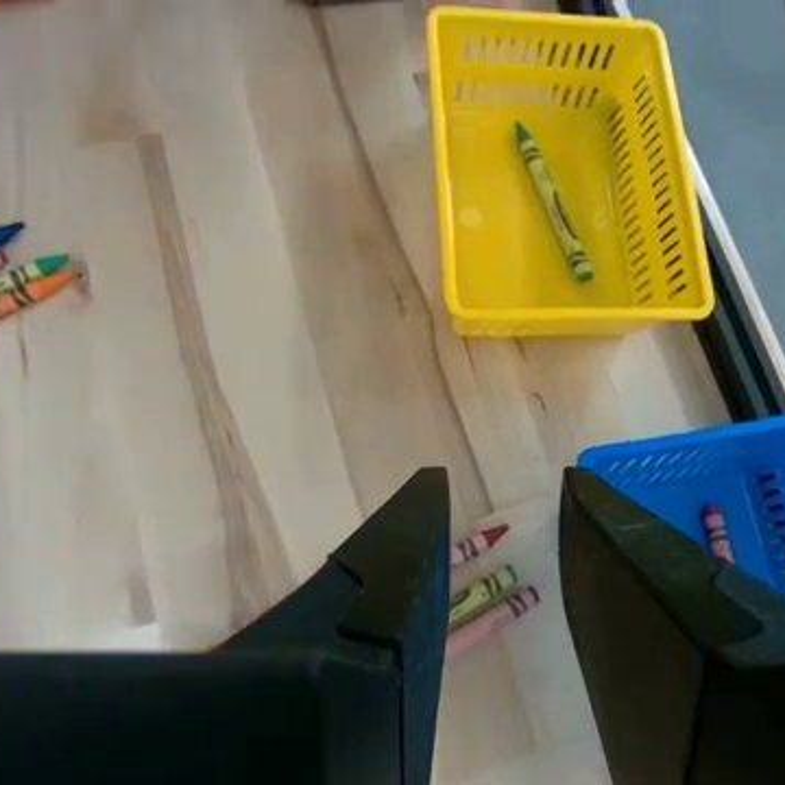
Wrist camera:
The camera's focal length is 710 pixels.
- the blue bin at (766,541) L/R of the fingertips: Right.
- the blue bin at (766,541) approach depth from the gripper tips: 0.18m.
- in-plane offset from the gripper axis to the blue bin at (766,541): Right by 0.13m, down by 0.12m.
